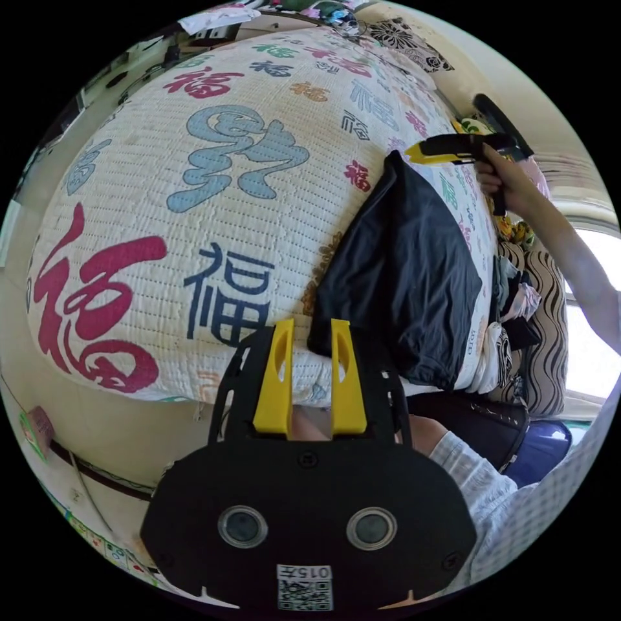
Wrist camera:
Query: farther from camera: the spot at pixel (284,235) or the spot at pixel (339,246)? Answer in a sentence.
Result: The spot at pixel (339,246) is farther.
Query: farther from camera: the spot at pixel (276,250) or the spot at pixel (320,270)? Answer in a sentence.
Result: The spot at pixel (320,270) is farther.
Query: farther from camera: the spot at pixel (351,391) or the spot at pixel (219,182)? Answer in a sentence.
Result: The spot at pixel (219,182) is farther.
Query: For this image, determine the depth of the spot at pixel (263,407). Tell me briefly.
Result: Estimated at 6.7 cm.
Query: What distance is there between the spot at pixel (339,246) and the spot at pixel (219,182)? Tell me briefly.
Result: Roughly 14.3 cm.
